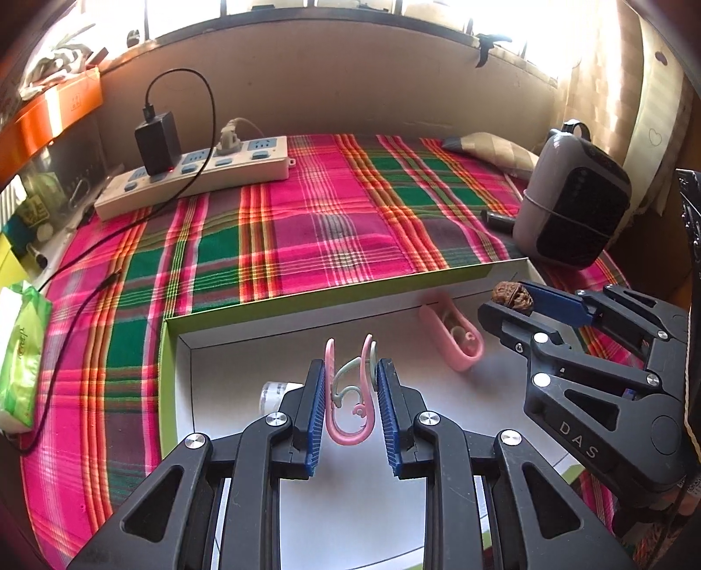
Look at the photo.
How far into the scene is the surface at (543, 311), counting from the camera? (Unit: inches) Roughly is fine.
5 in
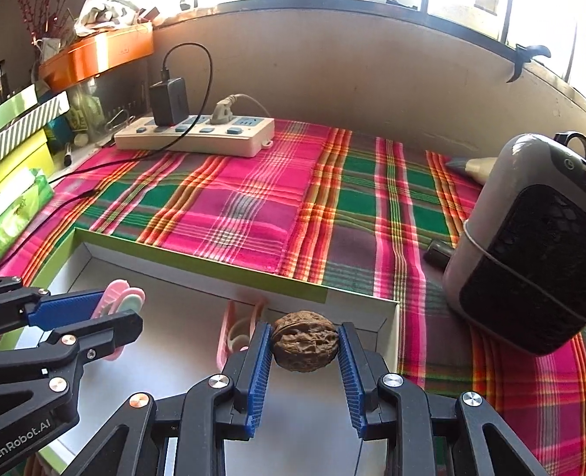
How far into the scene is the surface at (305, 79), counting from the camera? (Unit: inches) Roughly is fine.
16 in
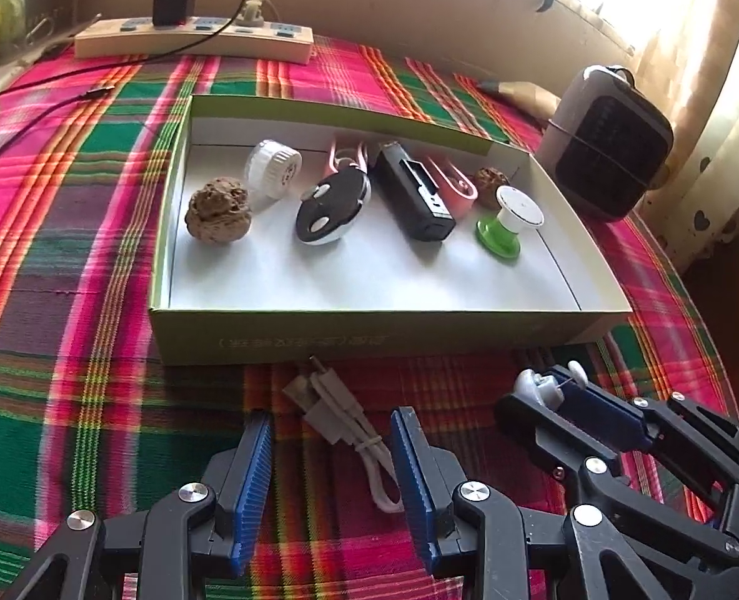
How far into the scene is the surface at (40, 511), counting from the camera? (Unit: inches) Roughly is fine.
3 in
